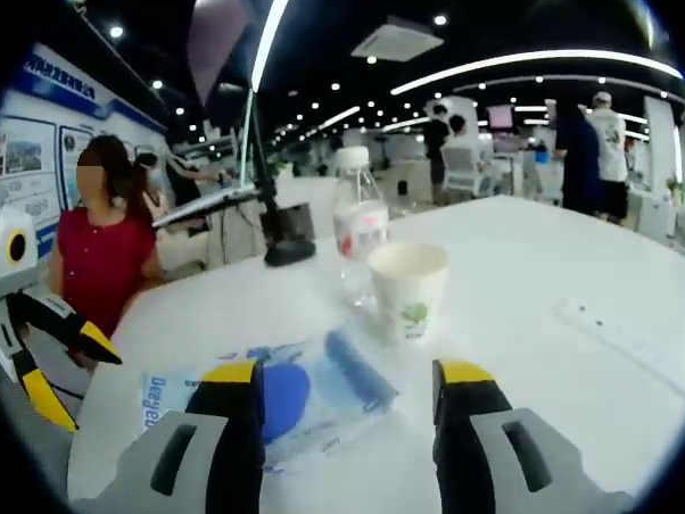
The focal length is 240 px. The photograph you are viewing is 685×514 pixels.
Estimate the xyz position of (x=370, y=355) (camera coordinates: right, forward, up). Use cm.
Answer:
(2.5, 20.3, -8.8)

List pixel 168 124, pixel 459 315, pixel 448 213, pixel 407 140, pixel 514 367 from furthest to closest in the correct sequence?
pixel 407 140 → pixel 168 124 → pixel 448 213 → pixel 459 315 → pixel 514 367

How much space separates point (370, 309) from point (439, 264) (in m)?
0.109

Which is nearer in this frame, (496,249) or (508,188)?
(496,249)

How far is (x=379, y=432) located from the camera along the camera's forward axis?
0.426 ft

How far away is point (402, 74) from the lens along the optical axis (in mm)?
3404

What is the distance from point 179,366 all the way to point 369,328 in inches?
8.48

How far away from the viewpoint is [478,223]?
490 millimetres

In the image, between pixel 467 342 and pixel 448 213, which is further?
pixel 448 213

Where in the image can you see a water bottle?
(360, 228)

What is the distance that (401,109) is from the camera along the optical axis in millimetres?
4241

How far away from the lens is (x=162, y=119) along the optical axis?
2927mm

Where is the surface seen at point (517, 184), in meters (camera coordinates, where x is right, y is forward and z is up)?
(2.374, 2.555, 0.989)

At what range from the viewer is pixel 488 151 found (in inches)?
101.00

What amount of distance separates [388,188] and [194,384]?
4.947 meters

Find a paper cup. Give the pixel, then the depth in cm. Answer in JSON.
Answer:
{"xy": [406, 287], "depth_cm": 17.5}

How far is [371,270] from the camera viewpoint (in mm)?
192

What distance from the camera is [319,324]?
25.6 cm

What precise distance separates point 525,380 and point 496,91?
5.575 meters
